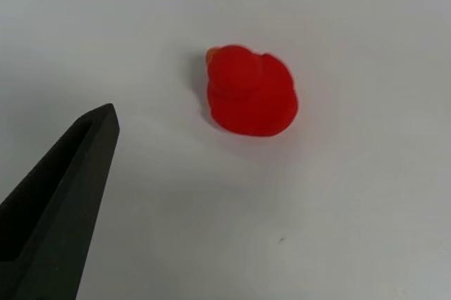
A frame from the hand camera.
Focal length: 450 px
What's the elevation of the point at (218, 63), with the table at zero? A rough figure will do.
It's 4 cm up.
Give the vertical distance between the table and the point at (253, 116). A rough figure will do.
It's 3 cm up.
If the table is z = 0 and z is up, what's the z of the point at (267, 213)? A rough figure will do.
Its height is 0 cm.
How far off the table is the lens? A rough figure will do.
The camera is at 24 cm.
